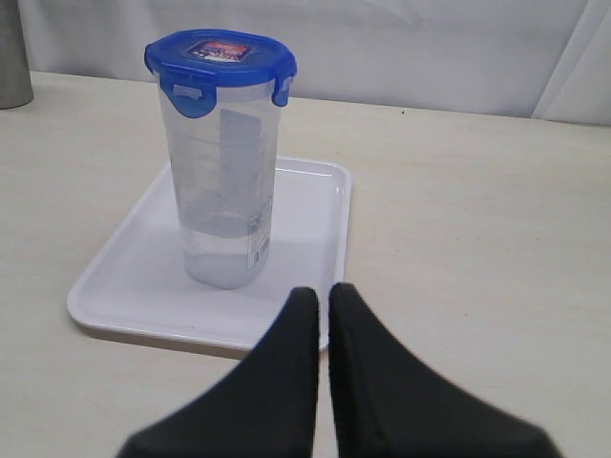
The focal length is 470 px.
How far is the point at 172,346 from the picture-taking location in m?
0.331

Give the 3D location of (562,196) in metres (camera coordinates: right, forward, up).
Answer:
(0.296, 0.546, 0.016)

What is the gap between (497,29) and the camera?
651mm

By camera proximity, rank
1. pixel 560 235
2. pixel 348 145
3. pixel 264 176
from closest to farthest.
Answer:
pixel 264 176 < pixel 560 235 < pixel 348 145

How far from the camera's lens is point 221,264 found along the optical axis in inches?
14.65

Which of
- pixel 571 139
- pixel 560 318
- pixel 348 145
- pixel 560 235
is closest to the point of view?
pixel 560 318

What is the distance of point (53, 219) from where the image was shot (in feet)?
1.427

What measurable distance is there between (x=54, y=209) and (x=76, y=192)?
1.27 inches

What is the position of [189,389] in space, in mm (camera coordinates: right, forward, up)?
(-74, 305, -116)

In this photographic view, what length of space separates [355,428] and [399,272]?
355 mm

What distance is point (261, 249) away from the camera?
0.384 m

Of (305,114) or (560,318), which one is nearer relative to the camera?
(560,318)

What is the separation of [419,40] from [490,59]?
0.106 m

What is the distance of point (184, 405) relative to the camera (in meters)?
0.296

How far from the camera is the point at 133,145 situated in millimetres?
562

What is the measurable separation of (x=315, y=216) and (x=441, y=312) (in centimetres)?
15.6

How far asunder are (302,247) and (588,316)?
244mm

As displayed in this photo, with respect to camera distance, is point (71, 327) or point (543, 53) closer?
point (71, 327)

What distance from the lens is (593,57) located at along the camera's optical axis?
65.2 cm

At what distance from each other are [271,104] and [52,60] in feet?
1.929

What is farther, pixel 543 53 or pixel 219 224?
pixel 543 53

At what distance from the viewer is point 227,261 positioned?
14.56 inches

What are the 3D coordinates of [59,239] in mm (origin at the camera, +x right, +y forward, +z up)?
(-214, 415, -25)
